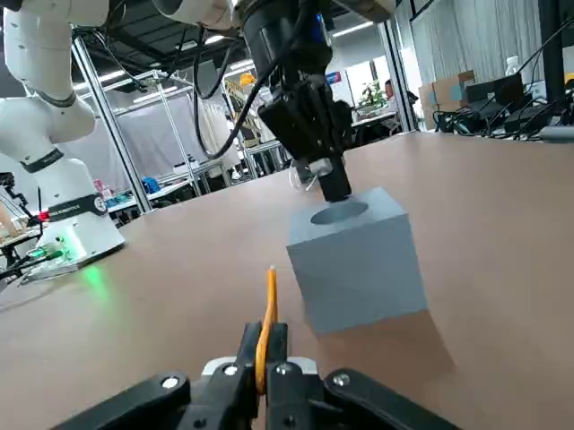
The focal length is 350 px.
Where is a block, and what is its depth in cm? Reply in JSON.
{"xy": [352, 251], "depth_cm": 24.8}
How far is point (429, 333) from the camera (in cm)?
24.0
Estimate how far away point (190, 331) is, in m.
0.35
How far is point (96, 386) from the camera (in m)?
0.30
